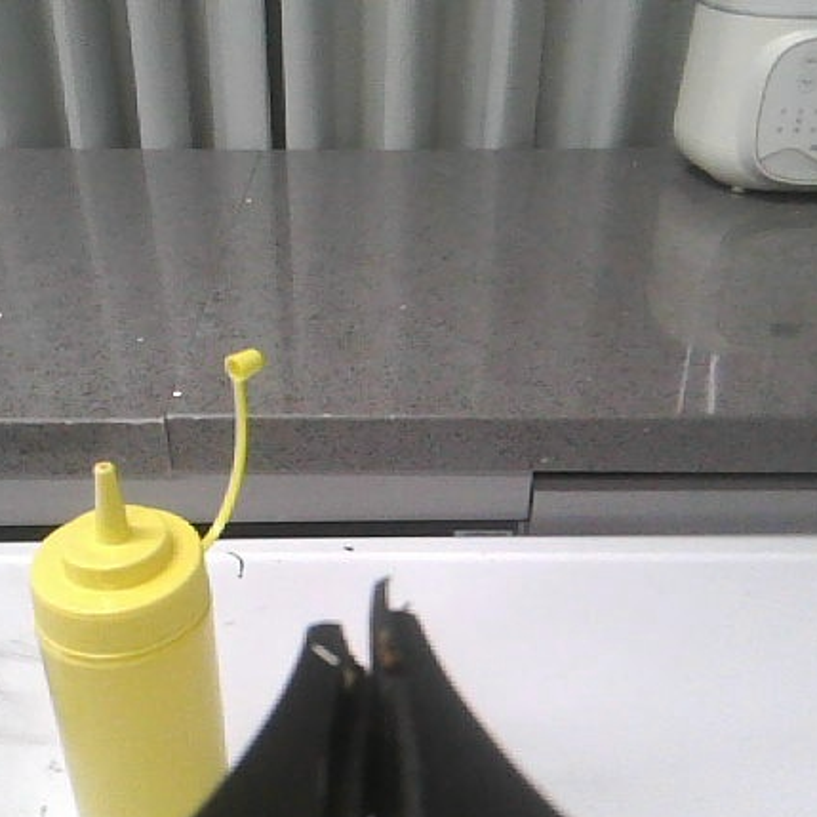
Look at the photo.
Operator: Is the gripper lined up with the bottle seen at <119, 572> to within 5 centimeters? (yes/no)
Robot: no
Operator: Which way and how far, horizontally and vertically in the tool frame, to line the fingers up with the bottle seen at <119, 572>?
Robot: 8 centimeters left; 8 centimeters down
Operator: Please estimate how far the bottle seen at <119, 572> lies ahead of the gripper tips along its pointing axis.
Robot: 18 centimeters
